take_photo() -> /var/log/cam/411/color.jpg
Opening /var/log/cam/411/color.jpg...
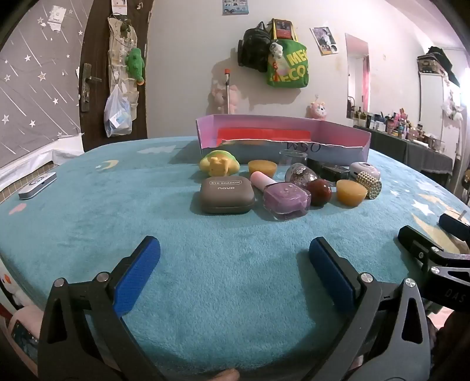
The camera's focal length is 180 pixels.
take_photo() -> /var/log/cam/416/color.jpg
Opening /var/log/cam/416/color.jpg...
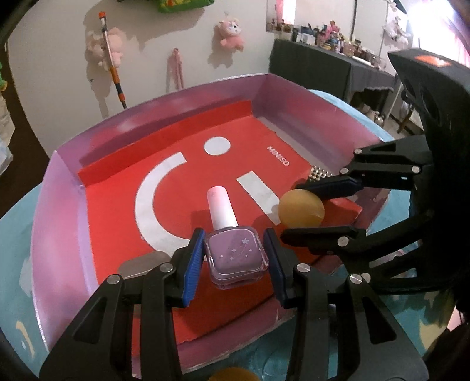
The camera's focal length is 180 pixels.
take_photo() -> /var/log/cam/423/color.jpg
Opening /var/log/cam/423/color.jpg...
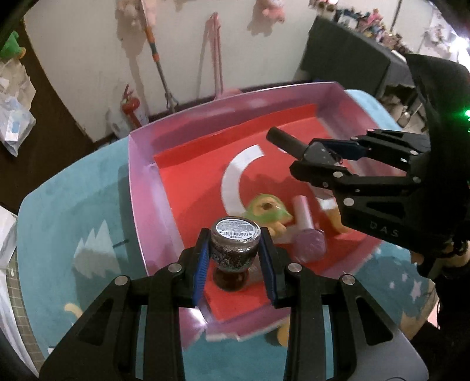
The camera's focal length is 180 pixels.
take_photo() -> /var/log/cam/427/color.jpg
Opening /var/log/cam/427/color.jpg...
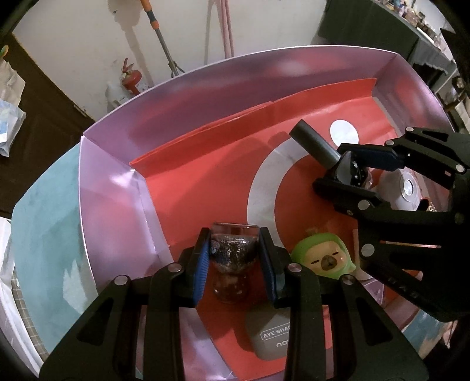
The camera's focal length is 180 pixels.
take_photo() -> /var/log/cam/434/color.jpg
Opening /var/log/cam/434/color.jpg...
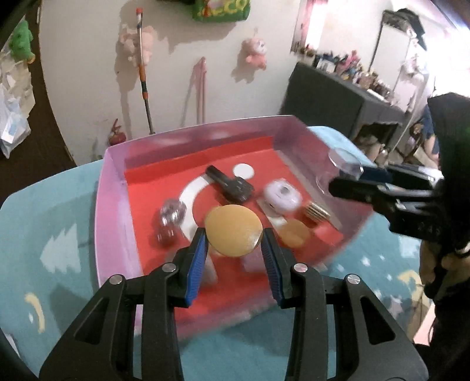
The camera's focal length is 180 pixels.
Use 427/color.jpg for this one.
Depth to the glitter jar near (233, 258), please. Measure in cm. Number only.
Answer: 9.8
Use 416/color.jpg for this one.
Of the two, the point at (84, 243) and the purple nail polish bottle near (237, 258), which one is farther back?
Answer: point at (84, 243)
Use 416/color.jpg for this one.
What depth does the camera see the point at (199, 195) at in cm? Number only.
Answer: 17.7
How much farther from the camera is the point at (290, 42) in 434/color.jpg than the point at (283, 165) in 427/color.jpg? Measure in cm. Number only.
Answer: 87.5
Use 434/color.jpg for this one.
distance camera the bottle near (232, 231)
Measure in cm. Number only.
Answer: 11.5
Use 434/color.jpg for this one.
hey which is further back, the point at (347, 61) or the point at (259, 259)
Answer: point at (347, 61)
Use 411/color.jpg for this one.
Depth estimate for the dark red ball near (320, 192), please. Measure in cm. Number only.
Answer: 15.5
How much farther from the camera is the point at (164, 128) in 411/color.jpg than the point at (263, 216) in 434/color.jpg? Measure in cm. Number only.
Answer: 113.8
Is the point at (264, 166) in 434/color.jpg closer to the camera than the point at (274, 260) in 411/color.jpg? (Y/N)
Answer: N
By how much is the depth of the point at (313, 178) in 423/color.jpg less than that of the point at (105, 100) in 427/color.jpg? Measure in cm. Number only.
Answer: 75.2
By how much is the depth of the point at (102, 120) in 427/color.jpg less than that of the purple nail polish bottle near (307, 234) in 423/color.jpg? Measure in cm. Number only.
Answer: 9.0
